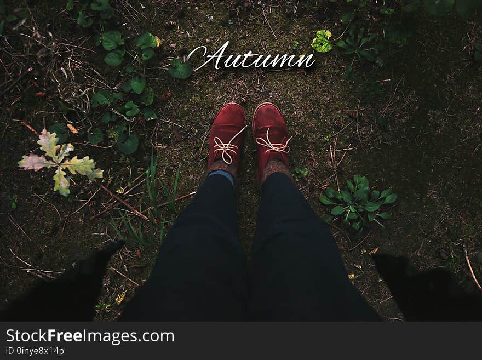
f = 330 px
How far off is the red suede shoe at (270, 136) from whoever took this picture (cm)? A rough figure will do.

92 centimeters.

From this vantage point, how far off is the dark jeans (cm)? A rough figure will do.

64 centimeters.

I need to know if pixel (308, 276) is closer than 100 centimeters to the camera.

Yep.

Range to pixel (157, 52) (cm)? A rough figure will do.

95 centimeters.

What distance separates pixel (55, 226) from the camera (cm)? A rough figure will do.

95 centimeters.

